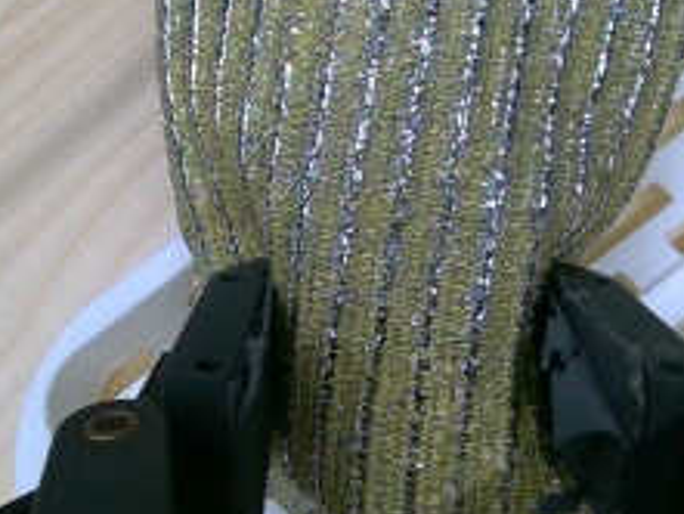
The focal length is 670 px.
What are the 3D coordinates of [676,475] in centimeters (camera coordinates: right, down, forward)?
(3.5, 2.3, 7.0)

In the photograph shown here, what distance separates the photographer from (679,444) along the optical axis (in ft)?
0.23

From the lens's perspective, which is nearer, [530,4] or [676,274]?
[530,4]

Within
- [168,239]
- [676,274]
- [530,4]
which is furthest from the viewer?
[168,239]

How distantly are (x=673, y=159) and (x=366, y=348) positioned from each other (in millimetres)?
77

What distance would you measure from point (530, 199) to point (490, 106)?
13 mm

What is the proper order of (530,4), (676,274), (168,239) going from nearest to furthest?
1. (530,4)
2. (676,274)
3. (168,239)

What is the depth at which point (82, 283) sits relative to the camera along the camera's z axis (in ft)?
0.52

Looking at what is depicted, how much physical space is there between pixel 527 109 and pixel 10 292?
13.1cm

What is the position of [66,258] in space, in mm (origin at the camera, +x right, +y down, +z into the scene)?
(-66, 0, 161)

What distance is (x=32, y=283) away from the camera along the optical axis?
161 mm

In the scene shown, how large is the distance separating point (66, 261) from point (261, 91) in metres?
0.09

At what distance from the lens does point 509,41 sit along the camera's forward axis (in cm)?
8.2

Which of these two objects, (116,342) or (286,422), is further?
(116,342)

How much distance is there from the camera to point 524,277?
85 mm

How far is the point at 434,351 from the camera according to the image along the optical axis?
0.09 m

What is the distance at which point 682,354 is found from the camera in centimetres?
7.0

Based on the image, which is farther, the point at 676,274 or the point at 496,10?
the point at 676,274

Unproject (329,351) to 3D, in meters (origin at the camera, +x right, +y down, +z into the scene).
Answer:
(-0.002, 0.013, 0.089)

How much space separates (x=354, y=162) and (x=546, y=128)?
0.079 feet

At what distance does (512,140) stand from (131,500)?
5.9 cm

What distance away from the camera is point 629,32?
0.273 ft

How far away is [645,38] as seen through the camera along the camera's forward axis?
3.29 inches
